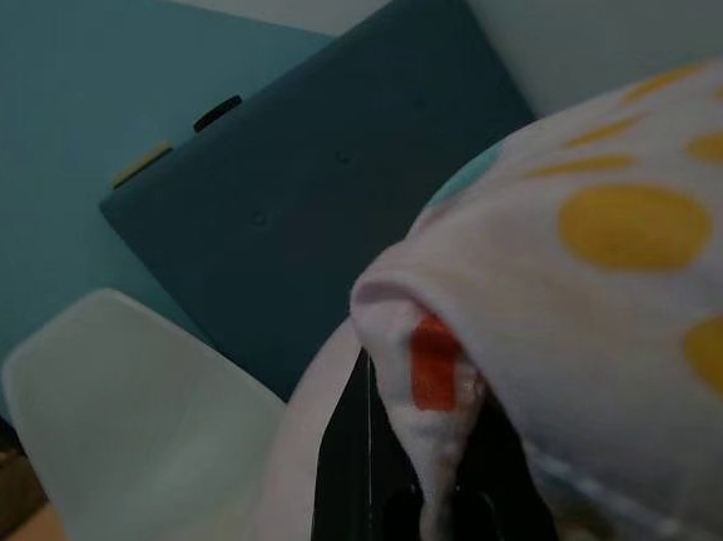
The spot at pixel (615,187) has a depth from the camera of 0.073 meters.
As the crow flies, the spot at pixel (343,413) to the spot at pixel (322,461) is 0.007 meters.
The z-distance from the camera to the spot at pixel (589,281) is 0.066 meters.
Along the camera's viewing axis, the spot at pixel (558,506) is 0.066 meters out.
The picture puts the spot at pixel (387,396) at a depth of 0.069 meters.
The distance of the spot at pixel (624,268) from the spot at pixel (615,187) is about 0.014 meters.
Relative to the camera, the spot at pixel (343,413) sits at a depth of 0.074 meters.
